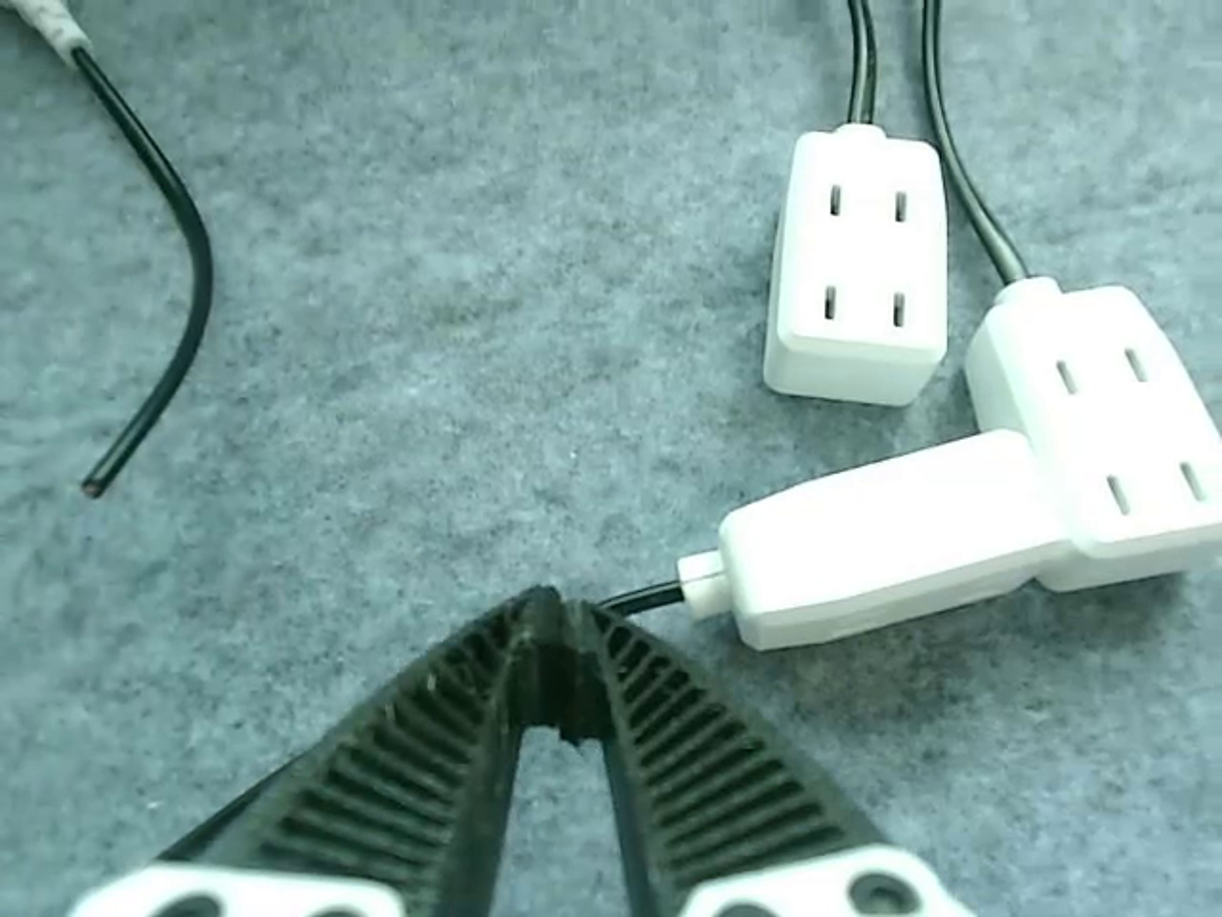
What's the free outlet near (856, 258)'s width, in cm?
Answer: It's about 3.0 cm across.
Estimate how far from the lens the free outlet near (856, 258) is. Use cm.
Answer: That's 15.4 cm.
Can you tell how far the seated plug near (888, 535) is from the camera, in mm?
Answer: About 129 mm.
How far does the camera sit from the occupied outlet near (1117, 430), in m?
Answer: Approximately 0.137 m.
